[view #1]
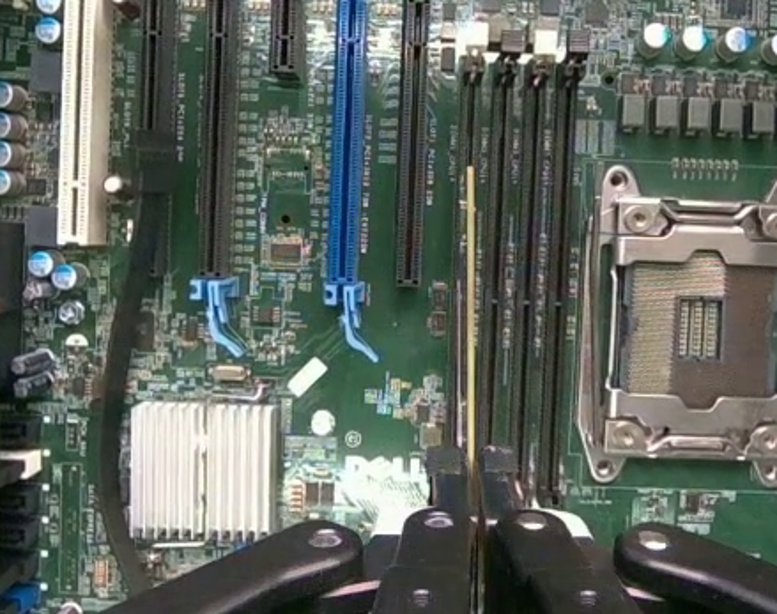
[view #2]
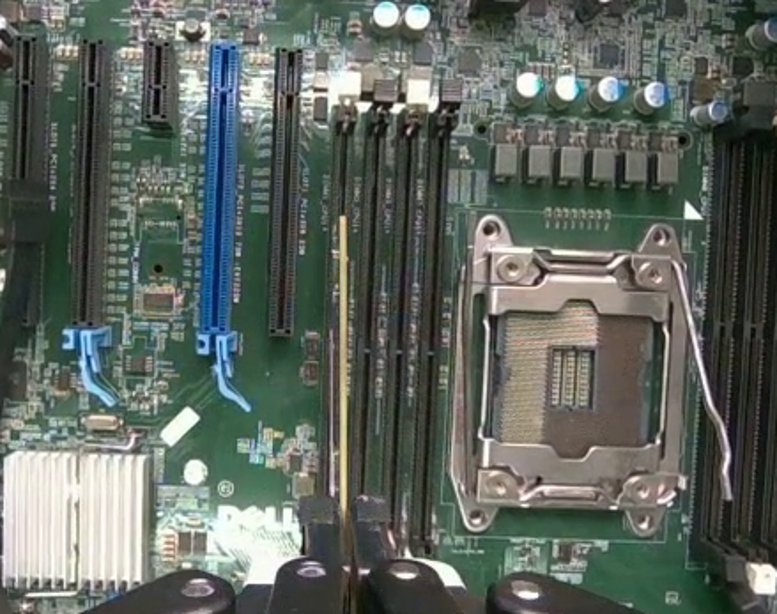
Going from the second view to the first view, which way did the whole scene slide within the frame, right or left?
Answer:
Right
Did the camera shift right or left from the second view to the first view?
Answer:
Left
